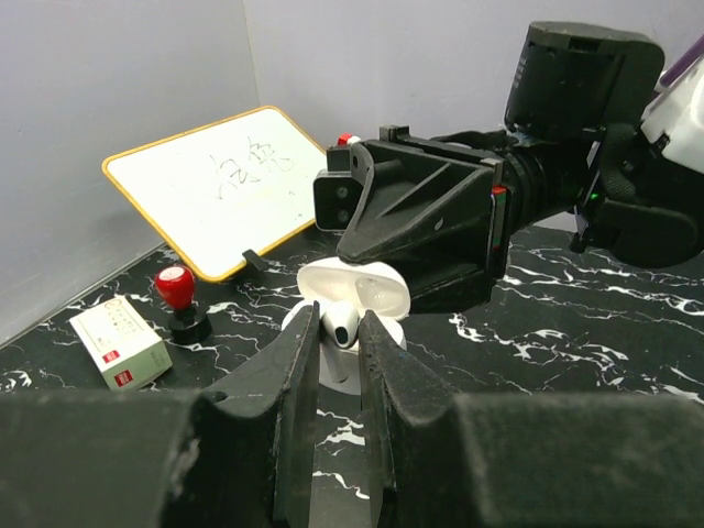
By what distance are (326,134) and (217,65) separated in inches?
8.00

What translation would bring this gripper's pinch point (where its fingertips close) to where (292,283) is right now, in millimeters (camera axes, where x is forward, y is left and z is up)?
(368, 60, -1)

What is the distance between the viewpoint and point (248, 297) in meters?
0.500

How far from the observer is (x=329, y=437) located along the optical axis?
337mm

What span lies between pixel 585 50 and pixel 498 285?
0.980 feet

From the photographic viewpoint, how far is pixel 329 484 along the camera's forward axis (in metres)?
0.305

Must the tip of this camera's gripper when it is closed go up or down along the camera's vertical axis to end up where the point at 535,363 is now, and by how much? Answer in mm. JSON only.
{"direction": "down", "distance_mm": 68}

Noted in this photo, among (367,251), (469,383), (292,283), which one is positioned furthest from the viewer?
(292,283)

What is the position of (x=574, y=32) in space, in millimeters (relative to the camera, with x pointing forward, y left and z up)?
(224, -121, 123)

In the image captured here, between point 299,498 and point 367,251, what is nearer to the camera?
point 299,498

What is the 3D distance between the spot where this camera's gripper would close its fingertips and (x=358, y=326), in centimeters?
0.7

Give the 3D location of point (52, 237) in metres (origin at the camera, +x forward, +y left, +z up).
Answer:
(0.519, 0.355, 0.036)

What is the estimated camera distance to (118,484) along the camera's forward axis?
30mm

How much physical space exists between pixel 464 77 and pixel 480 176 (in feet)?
1.495

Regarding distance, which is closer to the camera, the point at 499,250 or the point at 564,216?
the point at 499,250

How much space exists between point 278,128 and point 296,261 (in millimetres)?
239

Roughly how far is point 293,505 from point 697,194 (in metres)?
0.263

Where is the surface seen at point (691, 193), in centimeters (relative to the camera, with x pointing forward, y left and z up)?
(23.1, -18.9, 4.0)

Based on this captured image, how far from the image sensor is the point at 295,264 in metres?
0.551

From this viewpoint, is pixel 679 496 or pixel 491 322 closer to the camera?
pixel 679 496

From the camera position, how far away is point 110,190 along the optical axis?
57.6 cm

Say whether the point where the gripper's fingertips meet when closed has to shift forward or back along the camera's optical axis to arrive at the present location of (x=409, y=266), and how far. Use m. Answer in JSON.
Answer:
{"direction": "forward", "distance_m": 0.060}

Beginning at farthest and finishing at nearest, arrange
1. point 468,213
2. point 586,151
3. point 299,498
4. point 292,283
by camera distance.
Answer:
point 292,283 > point 586,151 > point 468,213 > point 299,498

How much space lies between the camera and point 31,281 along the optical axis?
0.506 metres

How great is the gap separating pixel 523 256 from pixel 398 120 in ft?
0.923

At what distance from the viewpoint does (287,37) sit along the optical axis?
26.92 inches

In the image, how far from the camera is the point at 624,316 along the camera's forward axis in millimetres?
427
